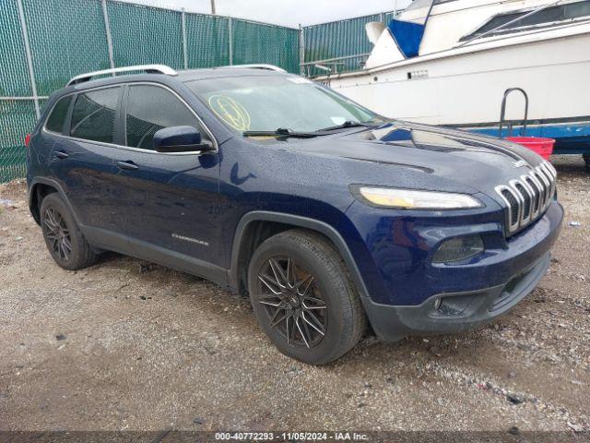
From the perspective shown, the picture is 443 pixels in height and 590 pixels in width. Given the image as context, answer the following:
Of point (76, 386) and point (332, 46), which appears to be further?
point (332, 46)

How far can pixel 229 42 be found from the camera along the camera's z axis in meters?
12.1

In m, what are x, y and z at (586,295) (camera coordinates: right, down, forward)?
(2.16, 0.55, 3.44)

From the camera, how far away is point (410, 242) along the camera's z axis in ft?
7.30

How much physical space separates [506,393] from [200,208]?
2.08 meters

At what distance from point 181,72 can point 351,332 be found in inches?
91.7

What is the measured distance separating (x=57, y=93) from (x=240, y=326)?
3.05 m

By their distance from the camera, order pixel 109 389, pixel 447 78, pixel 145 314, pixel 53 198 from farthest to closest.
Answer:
pixel 447 78, pixel 53 198, pixel 145 314, pixel 109 389

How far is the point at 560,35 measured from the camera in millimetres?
6785

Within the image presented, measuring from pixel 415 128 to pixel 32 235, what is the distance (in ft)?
16.4

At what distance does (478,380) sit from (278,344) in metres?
1.17

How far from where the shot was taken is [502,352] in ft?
9.20

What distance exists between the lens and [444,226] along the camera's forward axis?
2.22 meters

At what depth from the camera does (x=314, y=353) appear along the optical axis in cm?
269

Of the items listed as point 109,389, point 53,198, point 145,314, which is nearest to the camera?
point 109,389

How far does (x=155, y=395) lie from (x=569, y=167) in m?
8.37

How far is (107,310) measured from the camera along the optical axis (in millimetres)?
3699

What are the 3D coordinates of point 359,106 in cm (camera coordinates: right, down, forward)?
(56, -101, 408)

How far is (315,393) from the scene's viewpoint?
256 centimetres

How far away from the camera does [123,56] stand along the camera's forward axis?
997 centimetres

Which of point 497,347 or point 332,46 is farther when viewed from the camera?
point 332,46

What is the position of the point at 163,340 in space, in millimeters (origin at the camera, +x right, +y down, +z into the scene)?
(-903, 814, 3199)

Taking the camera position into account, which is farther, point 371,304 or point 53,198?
point 53,198
